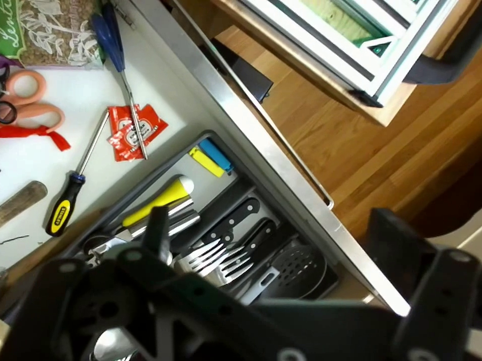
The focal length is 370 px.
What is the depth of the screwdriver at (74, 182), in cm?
51.3
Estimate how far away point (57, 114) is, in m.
0.49
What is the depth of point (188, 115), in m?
0.52
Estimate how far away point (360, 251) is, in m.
0.44
